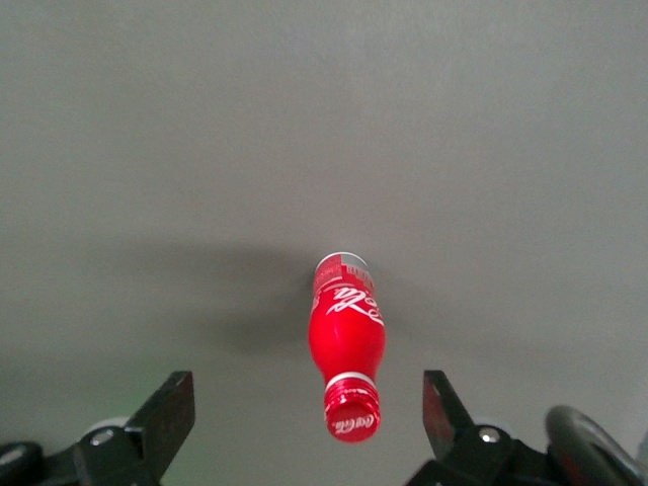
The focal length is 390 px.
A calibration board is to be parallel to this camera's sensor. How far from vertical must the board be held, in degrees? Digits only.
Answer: 74
